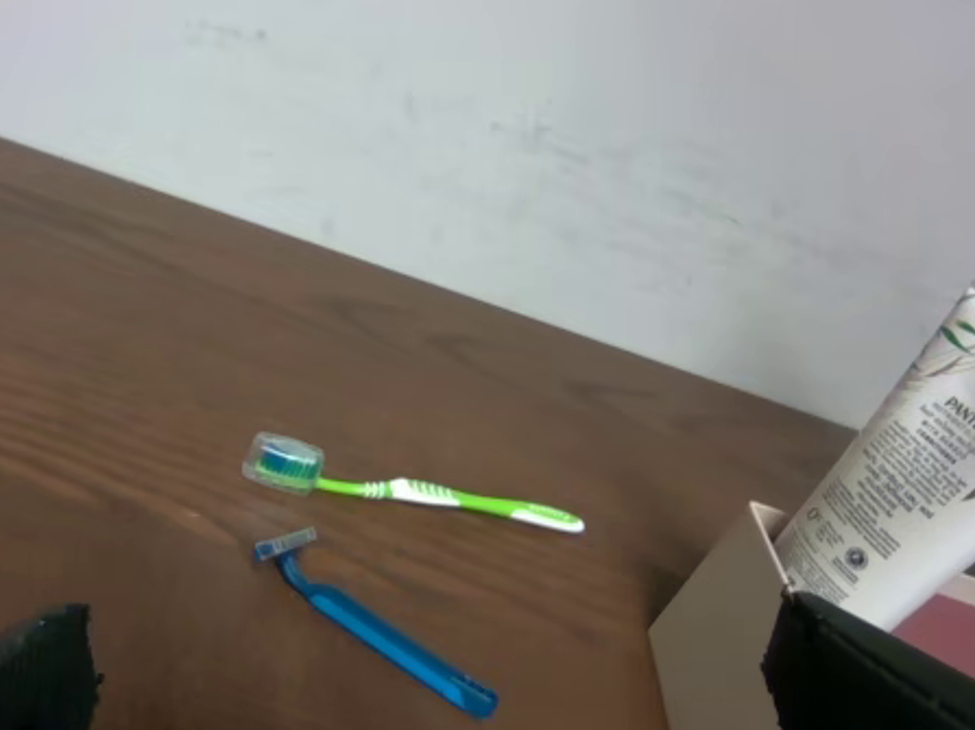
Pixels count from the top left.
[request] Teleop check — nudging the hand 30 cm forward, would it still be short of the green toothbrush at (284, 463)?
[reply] No
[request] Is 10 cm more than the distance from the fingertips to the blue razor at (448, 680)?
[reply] No
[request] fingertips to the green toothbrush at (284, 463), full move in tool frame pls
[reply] Left by 6.4 cm, then down by 11.1 cm, then forward by 21.8 cm
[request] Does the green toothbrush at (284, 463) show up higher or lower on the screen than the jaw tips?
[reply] Higher
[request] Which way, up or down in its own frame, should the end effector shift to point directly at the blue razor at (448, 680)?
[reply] Down
